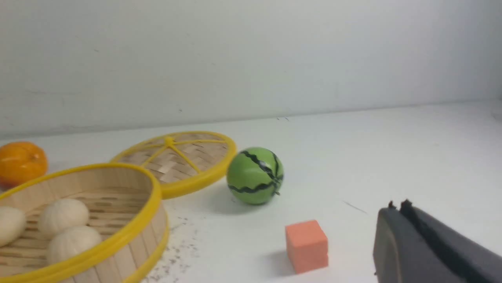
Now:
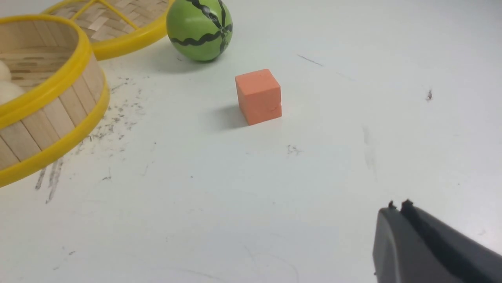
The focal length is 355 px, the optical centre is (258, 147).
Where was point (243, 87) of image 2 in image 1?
[293, 238]
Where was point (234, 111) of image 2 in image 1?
[283, 258]
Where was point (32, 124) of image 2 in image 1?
[102, 268]
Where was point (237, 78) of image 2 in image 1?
[286, 228]
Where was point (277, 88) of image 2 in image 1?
[325, 240]
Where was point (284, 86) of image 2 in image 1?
[331, 236]
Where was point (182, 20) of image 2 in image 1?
[241, 171]
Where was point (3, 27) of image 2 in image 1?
[88, 171]
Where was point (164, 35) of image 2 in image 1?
[222, 178]
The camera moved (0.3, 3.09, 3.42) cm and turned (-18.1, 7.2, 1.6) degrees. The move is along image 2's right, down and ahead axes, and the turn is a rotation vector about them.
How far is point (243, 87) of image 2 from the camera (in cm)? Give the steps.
Match in image 1: (293, 238)
Lens distortion: small
Without the rotation = (293, 238) rotated by (18.1, -7.2, -1.6) degrees = (248, 123)
Parallax in y = 123 - 87 = 36 px
Pixels from centre = 123 - 147 = -24 px
Depth = (focal length × move down - pixels from centre × move ahead) / parallax = (355 × 3.09 - (-24) × 3.42) / 36 = (1096.95 - (-82.08)) / 36 = 1179.03 / 36 = 32.8 cm
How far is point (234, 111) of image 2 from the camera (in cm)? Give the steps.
Match in image 1: (283, 258)
Lens distortion: small
Without the rotation = (283, 258) rotated by (18.1, -7.2, -1.6) degrees = (239, 142)
Parallax in y = 142 - 111 = 31 px
Pixels from centre = 142 - 147 = -5 px
Depth = (focal length × move down - pixels from centre × move ahead) / parallax = (355 × 3.09 - (-5) × 3.42) / 31 = (1096.95 - (-17.1)) / 31 = 1114.05 / 31 = 35.9 cm
